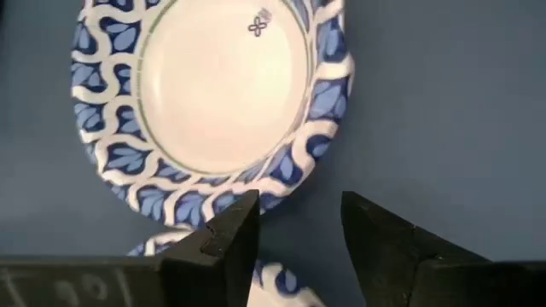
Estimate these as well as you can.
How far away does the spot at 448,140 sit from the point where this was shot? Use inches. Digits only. 5.6
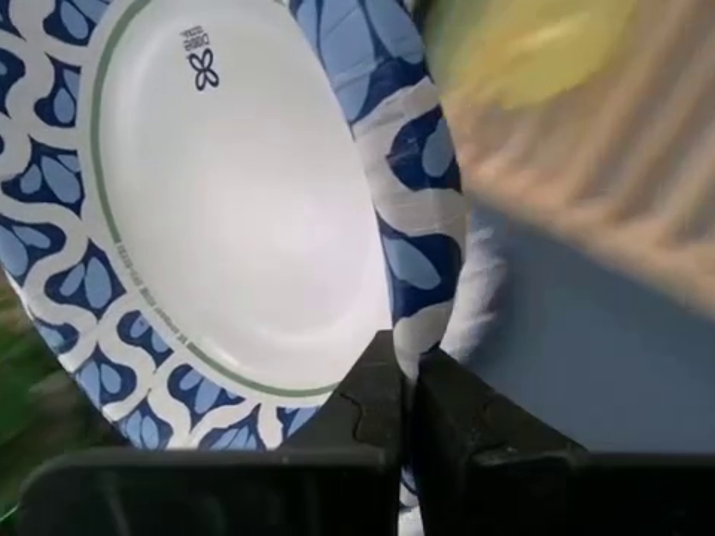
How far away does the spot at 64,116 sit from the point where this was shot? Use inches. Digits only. 6.5
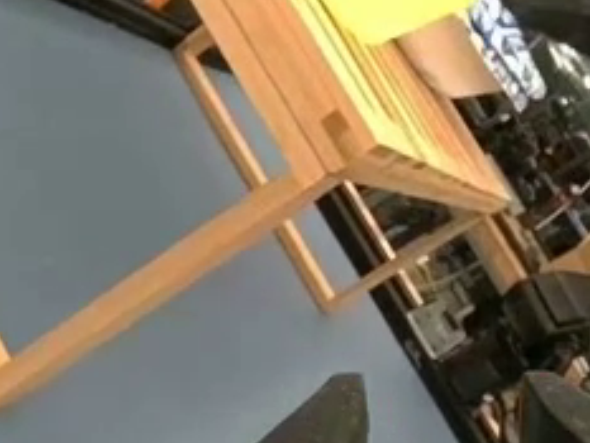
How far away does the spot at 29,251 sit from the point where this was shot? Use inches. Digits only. 14.0
